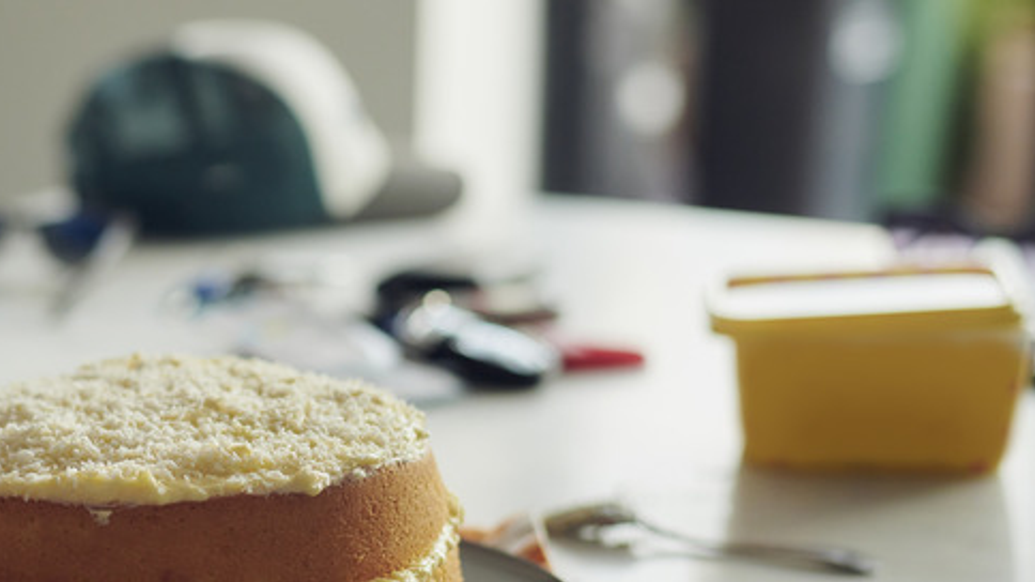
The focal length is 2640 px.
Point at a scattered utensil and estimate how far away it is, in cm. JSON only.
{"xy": [623, 518], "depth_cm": 120.9}
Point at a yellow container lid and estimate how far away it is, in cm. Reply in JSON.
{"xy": [862, 302], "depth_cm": 130.9}
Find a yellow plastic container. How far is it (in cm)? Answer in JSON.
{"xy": [875, 366], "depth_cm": 128.3}
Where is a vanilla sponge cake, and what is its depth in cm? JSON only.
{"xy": [184, 535], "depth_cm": 95.6}
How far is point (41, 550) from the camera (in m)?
0.963
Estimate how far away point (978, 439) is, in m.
1.295
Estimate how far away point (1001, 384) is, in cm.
127.7
